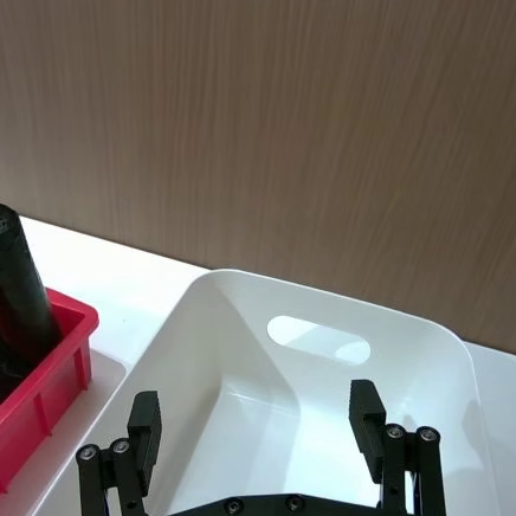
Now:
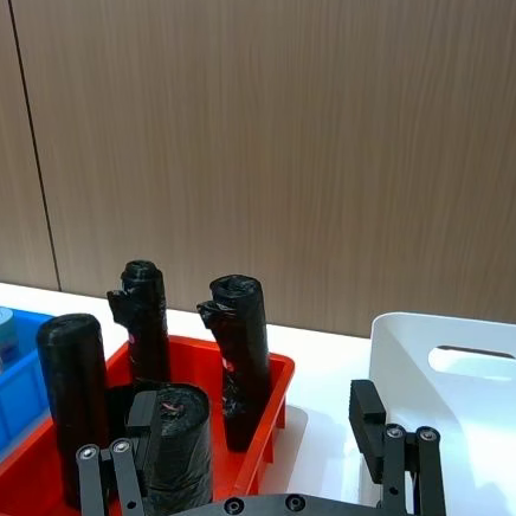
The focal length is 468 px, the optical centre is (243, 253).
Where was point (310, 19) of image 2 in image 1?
out of view
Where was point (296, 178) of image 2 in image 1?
[159, 68]
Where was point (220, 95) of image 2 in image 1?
out of view
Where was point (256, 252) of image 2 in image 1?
[115, 160]
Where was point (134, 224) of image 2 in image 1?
out of view
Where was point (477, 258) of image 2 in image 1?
[371, 201]
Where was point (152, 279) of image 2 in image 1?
out of view
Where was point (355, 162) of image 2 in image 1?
[232, 56]
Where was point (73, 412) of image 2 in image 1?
out of view
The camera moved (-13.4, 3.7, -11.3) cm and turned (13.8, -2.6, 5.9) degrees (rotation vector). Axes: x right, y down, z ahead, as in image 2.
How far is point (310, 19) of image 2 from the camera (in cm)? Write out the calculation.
Same point in image 1: out of view, so can't triangulate
Depth by eye: about 50.9 cm
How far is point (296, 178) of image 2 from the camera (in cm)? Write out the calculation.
Same point in image 1: (159, 68)
Lens distortion: small
Without the rotation = (159, 68) rotated by (-13.8, 2.6, -5.9) degrees = (173, 198)
Disparity in x = 173 - 296 = -123 px
Pixels from centre = 173 - 243 = -70 px
Depth = (focal length * move right - pixels from centre * move ahead) / disparity = (468 * (-13.4) - (-70) * (-11.3)) / (-123) = (-6271.2 - 791) / (-123) = -7062.2 / (-123) = 57.4 cm
